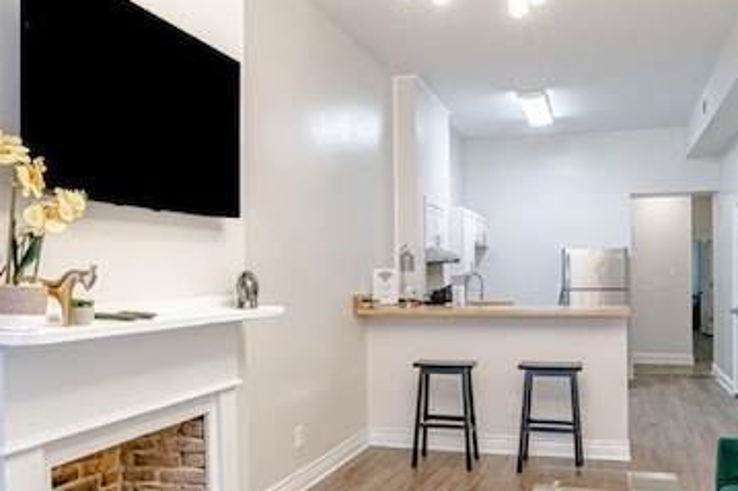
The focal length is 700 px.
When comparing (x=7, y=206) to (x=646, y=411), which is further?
(x=646, y=411)

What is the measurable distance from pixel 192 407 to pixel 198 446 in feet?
0.73

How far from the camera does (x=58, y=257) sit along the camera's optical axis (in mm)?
2157

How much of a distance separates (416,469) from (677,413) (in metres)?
3.00

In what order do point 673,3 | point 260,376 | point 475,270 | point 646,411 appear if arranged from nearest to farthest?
1. point 260,376
2. point 673,3
3. point 646,411
4. point 475,270

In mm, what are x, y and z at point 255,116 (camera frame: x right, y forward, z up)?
(-609, 3858, 695)

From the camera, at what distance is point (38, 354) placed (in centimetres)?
198

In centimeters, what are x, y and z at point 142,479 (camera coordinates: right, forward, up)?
(-93, 286, -97)

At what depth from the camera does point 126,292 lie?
95.4 inches

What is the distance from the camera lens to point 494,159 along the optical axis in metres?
9.10

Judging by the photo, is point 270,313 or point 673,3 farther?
point 673,3

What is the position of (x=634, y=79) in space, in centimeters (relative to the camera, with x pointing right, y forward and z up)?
(241, 636, 150)

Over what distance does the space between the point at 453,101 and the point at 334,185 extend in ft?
9.09

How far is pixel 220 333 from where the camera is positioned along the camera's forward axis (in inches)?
114

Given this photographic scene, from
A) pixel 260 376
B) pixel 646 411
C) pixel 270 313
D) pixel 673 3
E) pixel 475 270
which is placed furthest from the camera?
pixel 475 270

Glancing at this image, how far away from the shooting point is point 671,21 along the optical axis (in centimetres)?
490

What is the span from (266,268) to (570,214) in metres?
5.75

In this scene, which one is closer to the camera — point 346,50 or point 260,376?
point 260,376

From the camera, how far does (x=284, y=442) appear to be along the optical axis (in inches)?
160

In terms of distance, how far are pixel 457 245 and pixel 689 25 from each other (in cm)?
327

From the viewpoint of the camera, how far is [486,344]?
5263 mm

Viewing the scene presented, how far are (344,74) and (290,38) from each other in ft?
2.85

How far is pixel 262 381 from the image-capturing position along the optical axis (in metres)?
3.85
